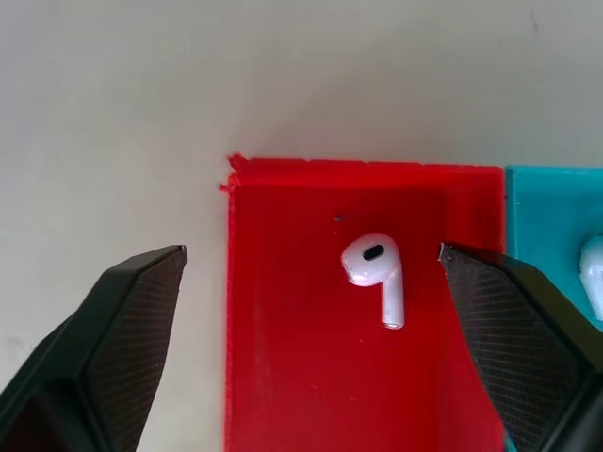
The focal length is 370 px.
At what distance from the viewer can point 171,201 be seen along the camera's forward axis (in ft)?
0.409

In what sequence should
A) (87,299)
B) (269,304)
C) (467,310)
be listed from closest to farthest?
(87,299) < (467,310) < (269,304)

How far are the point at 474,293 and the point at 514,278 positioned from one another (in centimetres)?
1.4

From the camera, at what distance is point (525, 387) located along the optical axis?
0.223ft

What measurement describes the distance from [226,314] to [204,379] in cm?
1.9

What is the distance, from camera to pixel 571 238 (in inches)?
5.23

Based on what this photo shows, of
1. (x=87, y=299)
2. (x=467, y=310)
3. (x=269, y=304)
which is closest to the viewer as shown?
(x=87, y=299)

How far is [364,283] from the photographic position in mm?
120

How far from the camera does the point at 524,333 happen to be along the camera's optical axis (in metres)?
0.067

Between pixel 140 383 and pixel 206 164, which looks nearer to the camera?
pixel 140 383

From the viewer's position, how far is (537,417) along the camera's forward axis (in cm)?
6.5

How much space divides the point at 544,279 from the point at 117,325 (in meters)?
0.079

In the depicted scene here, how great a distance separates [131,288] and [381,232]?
3.33 inches

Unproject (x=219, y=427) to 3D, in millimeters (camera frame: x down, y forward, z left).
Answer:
(60, 110, 23)

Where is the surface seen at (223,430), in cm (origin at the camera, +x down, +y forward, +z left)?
(6.1, 11.0, 2.2)

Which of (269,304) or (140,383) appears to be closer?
(140,383)

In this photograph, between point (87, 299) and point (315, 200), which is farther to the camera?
point (315, 200)

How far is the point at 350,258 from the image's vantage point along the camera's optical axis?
0.118m

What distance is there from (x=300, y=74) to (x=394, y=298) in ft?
0.277

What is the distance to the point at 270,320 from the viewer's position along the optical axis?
120 millimetres

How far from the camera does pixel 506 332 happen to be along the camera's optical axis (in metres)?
0.073

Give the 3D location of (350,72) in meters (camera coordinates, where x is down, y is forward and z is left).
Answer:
(-0.055, 0.134, -0.019)
